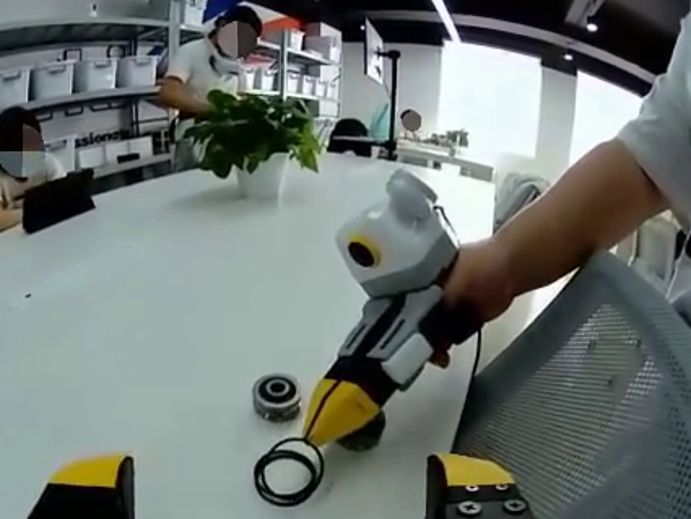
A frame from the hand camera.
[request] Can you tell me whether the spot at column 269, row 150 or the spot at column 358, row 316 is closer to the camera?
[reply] spot at column 358, row 316
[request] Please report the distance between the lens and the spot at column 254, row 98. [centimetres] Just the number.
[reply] 81.5
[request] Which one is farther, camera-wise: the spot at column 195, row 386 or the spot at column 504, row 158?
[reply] spot at column 504, row 158
